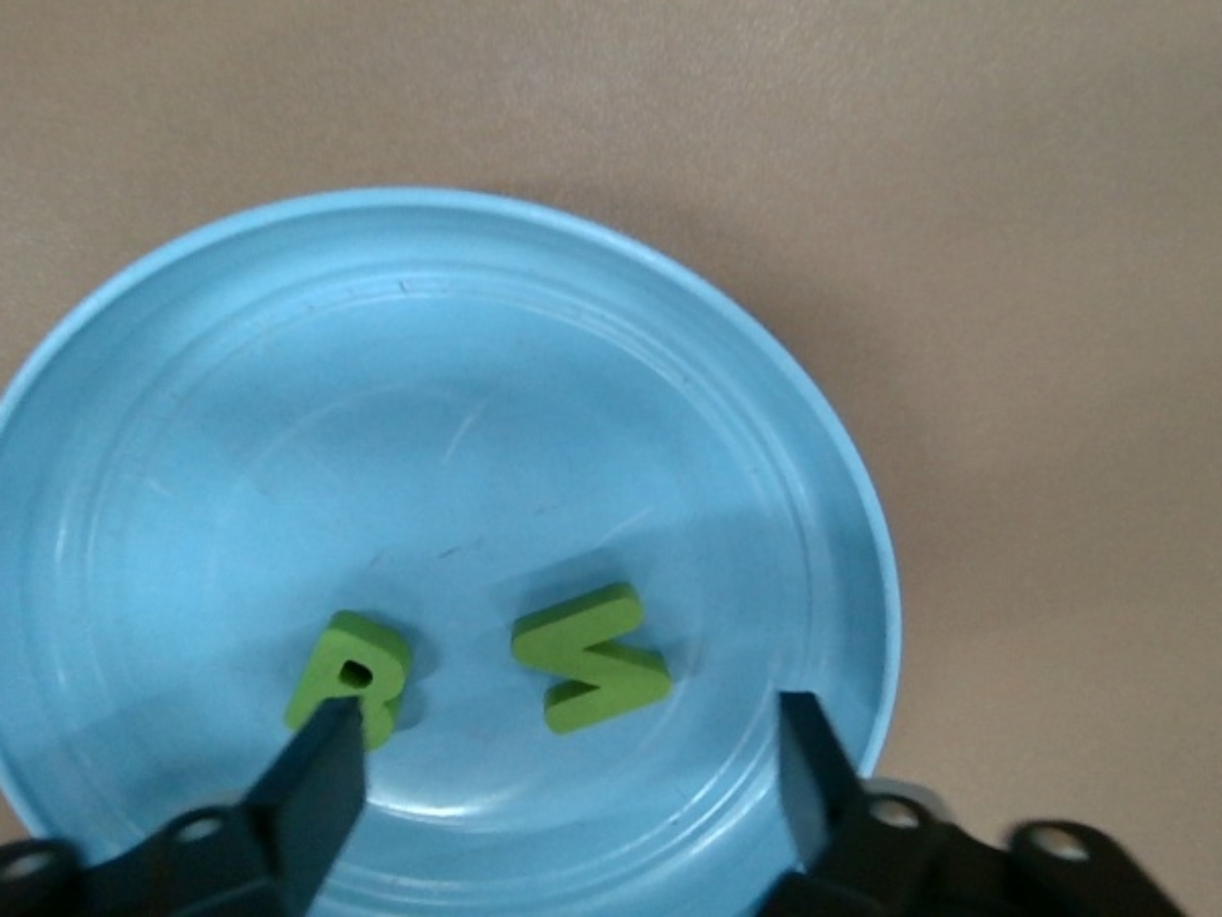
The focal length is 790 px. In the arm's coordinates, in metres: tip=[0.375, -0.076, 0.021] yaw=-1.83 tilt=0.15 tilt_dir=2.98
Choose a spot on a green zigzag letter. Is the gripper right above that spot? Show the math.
Green zigzag letter: at (593, 659)
Spot straight below the gripper: (572, 667)
Gap right in the picture ≈ 0.005 m
Gap up in the picture ≈ 0.002 m
Picture right, in the arm's axes = (cos(yaw), sin(yaw)) = (cos(-1.83), sin(-1.83)) = (-0.256, -0.967)
Picture up, in the arm's axes = (-sin(yaw), cos(yaw)) = (0.967, -0.256)
Move = gap right * picture right + gap up * picture up = 0.005 * (-0.256, -0.967) + 0.002 * (0.967, -0.256) = (0.001, -0.005) m
New position = tip + move = (0.375, -0.076) + (0.001, -0.005) = (0.376, -0.081) m
Length of the move = sqrt(0.001^2 + (-0.005)^2) = 0.005 m
Lined up (within 0.02 m)? 0.005 < 0.02, so yes
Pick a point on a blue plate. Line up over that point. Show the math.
Blue plate: at (416, 347)
Spot straight below the gripper: (572, 667)
Gap right in the picture ≈ -0.032 m
Gap up in the picture ≈ 0.074 m
Picture right, in the arm's axes = (cos(yaw), sin(yaw)) = (cos(-1.83), sin(-1.83)) = (-0.256, -0.967)
Picture up, in the arm's axes = (-sin(yaw), cos(yaw)) = (0.967, -0.256)
Move = gap right * picture right + gap up * picture up = -0.032 * (-0.256, -0.967) + 0.074 * (0.967, -0.256) = (0.080, 0.012) m
New position = tip + move = (0.375, -0.076) + (0.080, 0.012) = (0.455, -0.064) m
Length of the move = sqrt(0.080^2 + 0.012^2) = 0.081 m
Lined up already (within 0.02 m)? 0.081 >= 0.02, so no
